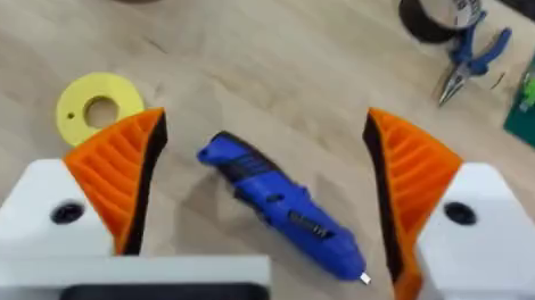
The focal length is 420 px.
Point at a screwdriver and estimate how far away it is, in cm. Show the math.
Pixel: (279, 199)
Edge pixels: (208, 144), (364, 267)
Apparent span = √((364 − 208)² + (267 − 144)²) = 199 px
True span ≈ 20.2 cm
Distance = focal length × true span / apparent span = 420 × 20.2 / 199 = 42.6 cm
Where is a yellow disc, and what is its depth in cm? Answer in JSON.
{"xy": [97, 85], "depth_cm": 44.6}
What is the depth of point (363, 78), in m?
0.515
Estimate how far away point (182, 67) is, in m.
0.483
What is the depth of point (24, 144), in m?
0.434
